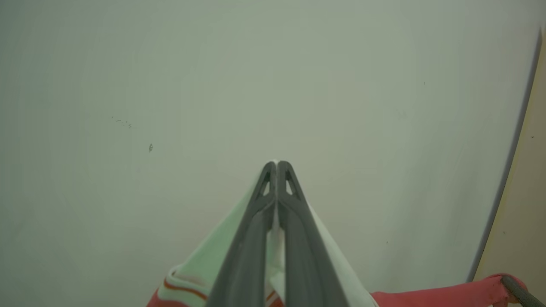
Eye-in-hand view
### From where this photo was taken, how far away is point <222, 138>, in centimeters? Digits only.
29.3

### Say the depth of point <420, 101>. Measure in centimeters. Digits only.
55.0

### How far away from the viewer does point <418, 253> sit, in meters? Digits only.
0.614

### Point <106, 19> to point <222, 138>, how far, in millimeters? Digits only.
178

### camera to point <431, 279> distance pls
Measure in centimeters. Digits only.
68.1

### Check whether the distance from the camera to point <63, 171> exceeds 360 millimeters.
No.

